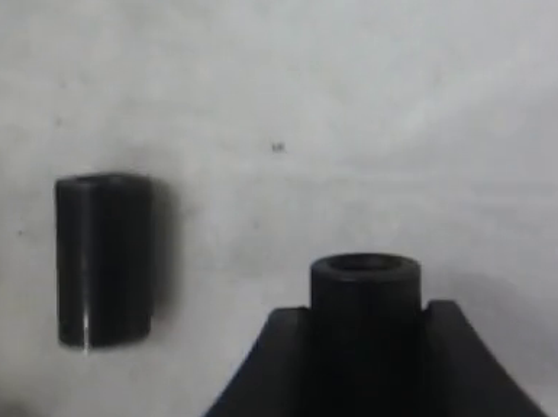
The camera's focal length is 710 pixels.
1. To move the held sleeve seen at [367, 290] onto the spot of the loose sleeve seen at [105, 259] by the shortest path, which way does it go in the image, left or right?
left
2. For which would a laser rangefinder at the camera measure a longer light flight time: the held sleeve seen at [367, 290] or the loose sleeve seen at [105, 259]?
the loose sleeve
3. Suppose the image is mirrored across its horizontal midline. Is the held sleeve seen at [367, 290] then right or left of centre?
right
